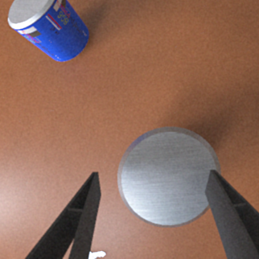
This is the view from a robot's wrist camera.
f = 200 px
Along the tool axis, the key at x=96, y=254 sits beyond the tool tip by 2.2 in.
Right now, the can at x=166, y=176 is 0.9 in from the gripper tips.
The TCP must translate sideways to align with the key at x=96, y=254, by 2.6 in to the left.
